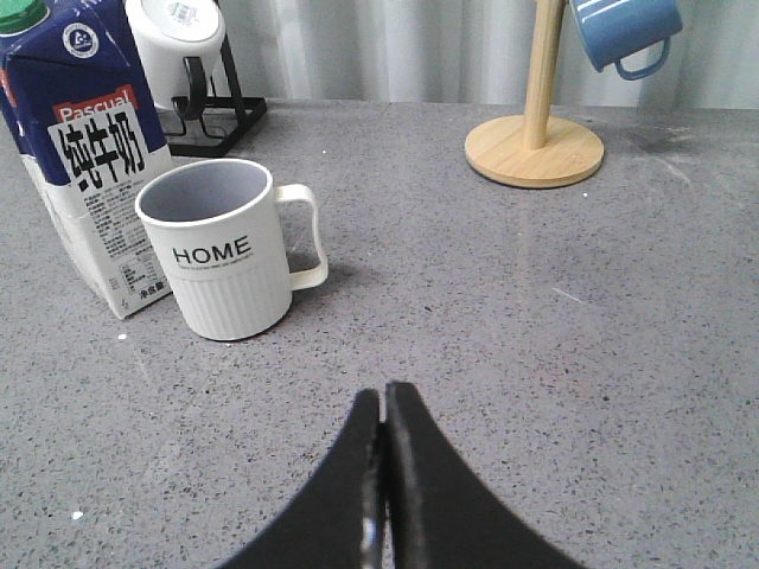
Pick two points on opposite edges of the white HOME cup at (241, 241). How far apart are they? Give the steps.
Actual span ≈ 11.8 cm
Endpoints: (205, 160), (278, 322)
Apparent span = sqrt((278 - 205)^2 + (322 - 160)^2) = 178 px
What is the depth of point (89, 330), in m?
0.411
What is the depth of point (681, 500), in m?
0.275
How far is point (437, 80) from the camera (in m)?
0.695
